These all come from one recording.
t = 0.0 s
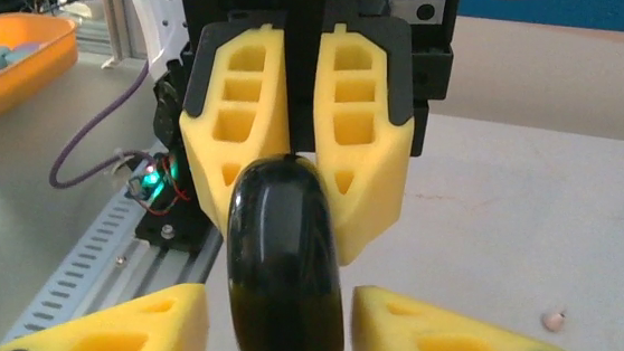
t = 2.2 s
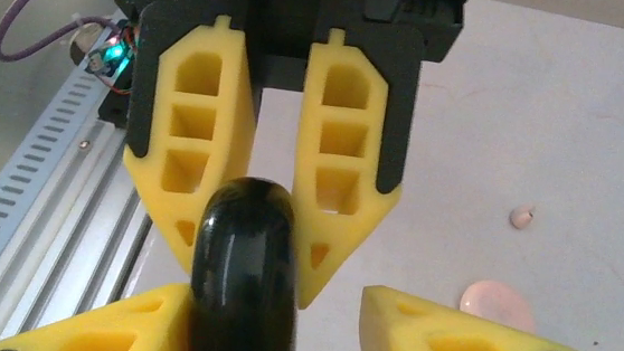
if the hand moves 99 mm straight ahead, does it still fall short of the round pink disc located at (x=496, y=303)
yes
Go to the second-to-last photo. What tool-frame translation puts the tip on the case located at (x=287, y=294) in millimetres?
I'd say 1 mm to the right, 17 mm up and 14 mm back.
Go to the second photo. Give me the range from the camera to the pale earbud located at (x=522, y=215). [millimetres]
I'd say 368 mm.
